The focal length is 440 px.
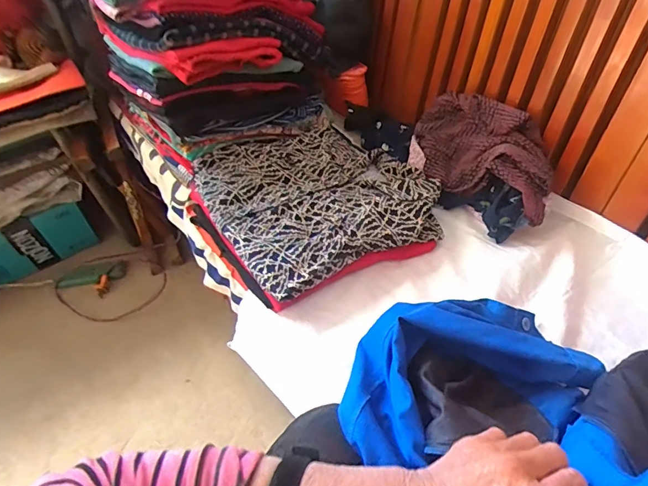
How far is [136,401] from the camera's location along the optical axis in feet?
3.167

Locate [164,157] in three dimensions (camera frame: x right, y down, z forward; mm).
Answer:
(-297, -160, 833)

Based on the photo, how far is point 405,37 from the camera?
2.897 feet

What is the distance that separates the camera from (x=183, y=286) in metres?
1.079

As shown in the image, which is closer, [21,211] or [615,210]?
[615,210]

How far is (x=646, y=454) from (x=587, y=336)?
0.760 ft

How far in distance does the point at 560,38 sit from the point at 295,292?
549mm

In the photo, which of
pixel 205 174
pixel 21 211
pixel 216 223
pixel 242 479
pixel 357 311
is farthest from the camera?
pixel 21 211

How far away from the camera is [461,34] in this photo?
77.3 centimetres

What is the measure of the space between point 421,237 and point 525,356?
9.91 inches

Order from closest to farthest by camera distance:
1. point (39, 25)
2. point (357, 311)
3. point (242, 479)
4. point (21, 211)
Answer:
1. point (242, 479)
2. point (357, 311)
3. point (39, 25)
4. point (21, 211)

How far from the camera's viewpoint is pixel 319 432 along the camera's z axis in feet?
1.423

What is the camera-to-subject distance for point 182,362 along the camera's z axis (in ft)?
3.279

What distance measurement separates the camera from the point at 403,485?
29.2cm

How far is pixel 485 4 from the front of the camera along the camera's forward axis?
2.365 ft

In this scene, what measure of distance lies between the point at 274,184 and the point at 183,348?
513 mm

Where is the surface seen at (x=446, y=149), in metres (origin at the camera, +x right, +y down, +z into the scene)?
(0.211, -0.162, 0.742)

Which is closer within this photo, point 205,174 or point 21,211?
point 205,174

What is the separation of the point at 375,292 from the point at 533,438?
0.305 meters

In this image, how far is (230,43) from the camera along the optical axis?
2.198ft

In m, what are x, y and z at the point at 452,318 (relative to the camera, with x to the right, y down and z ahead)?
(0.140, 0.082, 0.468)

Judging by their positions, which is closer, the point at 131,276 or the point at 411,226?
the point at 411,226

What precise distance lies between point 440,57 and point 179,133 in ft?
1.656
